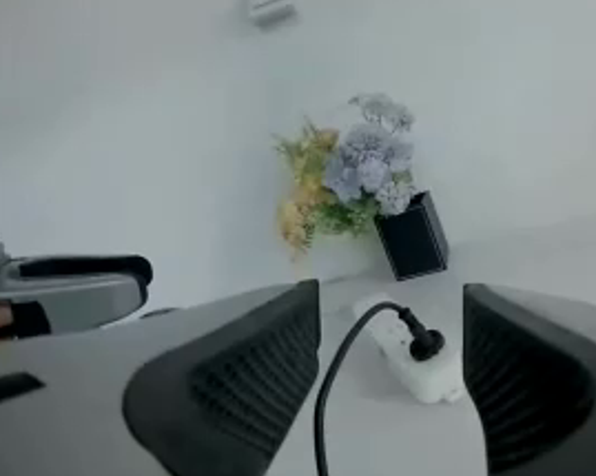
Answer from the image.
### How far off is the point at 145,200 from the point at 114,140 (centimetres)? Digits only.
15.9

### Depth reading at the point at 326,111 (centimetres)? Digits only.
61.7

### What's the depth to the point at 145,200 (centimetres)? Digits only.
76.5

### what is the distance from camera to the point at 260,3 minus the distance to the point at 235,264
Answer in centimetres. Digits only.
-19.7

